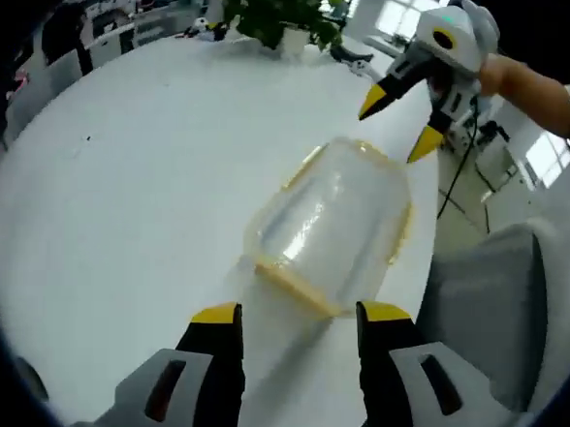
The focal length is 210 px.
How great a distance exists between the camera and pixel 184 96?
0.325 meters

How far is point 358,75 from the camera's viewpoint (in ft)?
1.862

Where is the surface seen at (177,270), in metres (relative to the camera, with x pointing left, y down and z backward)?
(0.109, 0.058, -0.183)

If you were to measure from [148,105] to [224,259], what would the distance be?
348mm

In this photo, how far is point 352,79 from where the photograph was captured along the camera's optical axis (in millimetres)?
525

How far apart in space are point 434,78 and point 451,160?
2825 mm

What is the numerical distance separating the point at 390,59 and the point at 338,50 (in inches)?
32.43

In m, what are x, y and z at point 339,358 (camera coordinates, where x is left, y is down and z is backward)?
(-0.053, 0.151, -0.168)

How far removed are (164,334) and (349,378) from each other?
192 mm

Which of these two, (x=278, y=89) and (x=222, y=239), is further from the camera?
(x=278, y=89)

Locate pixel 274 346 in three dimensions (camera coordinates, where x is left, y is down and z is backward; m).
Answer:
(0.012, 0.126, -0.167)

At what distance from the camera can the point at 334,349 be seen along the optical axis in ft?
0.568

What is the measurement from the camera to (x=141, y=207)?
20.4 centimetres

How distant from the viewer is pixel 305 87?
418 millimetres

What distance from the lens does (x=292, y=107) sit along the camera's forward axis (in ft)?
1.168

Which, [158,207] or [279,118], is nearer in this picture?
[158,207]

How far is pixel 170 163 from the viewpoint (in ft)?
0.797

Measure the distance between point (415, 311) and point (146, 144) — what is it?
44.9 cm

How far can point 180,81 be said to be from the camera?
354 millimetres

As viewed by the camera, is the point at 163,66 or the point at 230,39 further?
the point at 230,39

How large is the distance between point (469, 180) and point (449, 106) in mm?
2969

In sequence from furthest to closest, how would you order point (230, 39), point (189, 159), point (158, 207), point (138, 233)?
point (230, 39) → point (189, 159) → point (158, 207) → point (138, 233)

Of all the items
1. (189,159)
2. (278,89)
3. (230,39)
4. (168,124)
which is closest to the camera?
(189,159)
